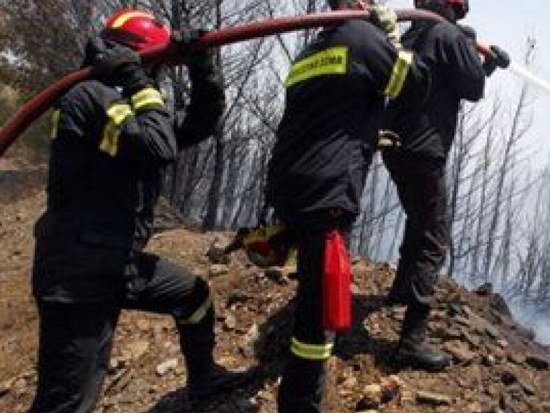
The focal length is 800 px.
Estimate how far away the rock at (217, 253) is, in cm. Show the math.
Edges: (206, 253), (229, 253)
Real size ~ 21.6 cm
Size in the image = 229 - 206 = 23 px
Distance = focal length * real size / size in the image = 800 * 21.6 / 23 = 751.3 cm
